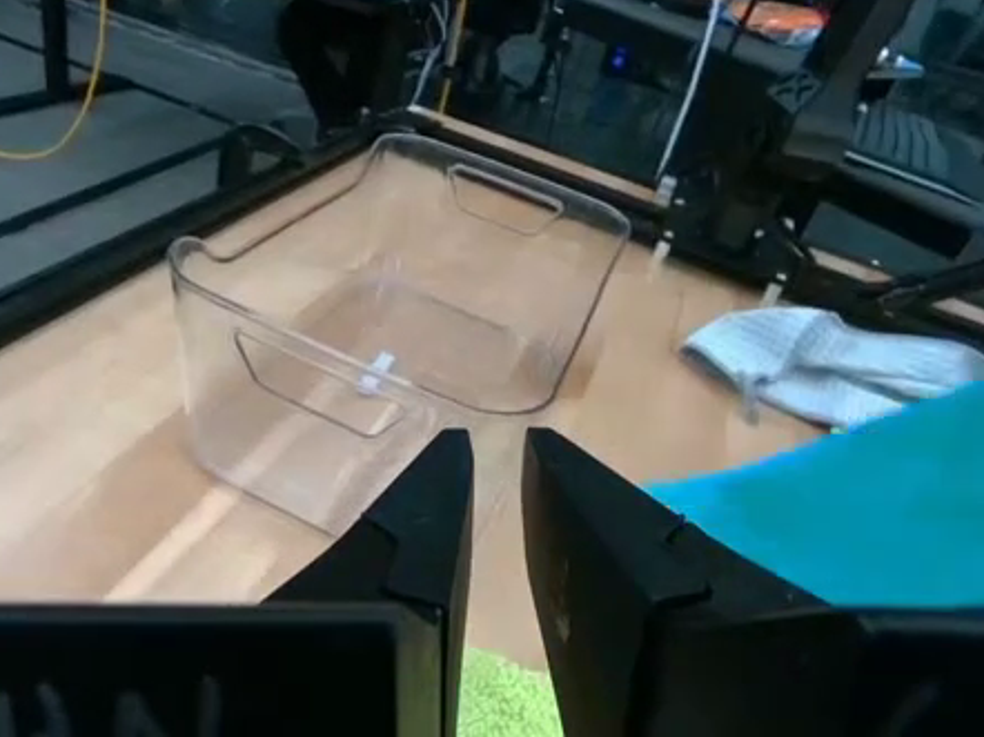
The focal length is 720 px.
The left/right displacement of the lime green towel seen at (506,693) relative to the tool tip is 16 mm right.
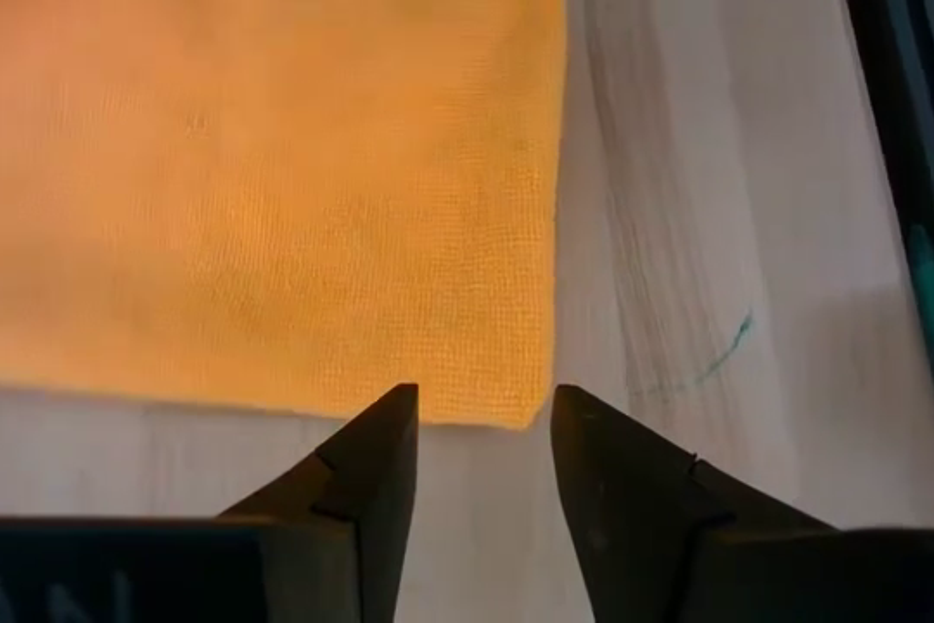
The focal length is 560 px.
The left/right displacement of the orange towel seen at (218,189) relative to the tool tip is 75 mm left.
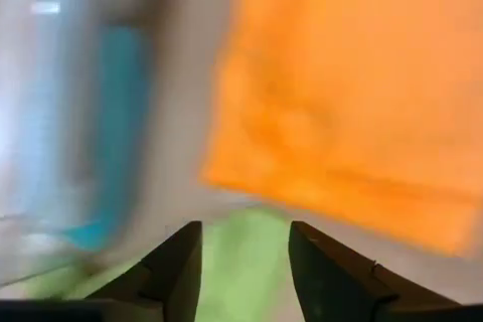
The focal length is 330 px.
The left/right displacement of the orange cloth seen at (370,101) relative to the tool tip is 72 mm right.
